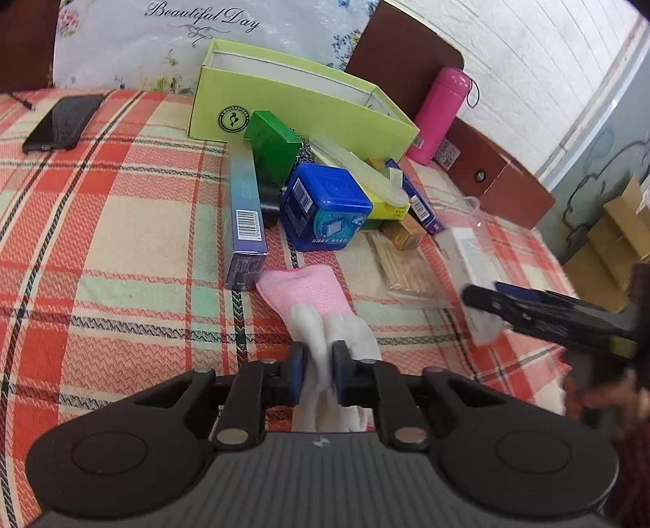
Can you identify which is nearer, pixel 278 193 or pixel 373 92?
pixel 278 193

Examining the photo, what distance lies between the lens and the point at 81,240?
0.17m

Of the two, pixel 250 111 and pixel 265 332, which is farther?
pixel 250 111

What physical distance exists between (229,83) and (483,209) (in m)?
0.49

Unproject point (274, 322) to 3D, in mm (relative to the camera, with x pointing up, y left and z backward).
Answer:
(-32, 31, -201)

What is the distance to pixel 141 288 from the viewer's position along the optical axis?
0.570 ft

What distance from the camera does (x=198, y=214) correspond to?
233 millimetres

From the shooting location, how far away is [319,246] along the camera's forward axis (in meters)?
0.26

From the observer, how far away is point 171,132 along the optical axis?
0.29m

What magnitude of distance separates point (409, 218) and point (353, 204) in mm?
115

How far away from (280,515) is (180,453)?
26 mm

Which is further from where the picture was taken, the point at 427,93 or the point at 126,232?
the point at 427,93

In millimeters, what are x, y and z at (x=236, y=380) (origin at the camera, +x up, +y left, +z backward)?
(-33, 26, -86)

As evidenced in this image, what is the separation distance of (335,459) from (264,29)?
1.616 ft

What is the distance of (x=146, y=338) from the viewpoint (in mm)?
155

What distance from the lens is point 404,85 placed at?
1.484ft

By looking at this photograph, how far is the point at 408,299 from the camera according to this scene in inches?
10.85
